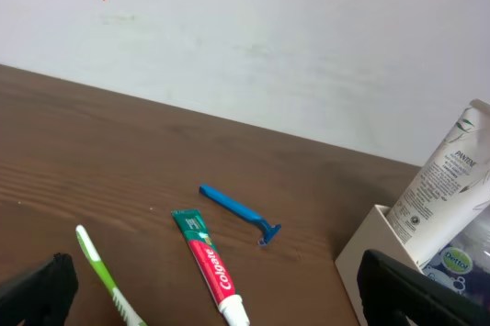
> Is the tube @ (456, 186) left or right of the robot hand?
right
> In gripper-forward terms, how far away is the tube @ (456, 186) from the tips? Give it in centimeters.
13.3
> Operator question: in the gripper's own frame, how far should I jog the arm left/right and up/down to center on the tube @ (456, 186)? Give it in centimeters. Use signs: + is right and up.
19.8, -5.0
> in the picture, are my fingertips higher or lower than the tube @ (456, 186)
lower
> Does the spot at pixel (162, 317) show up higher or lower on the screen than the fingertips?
lower
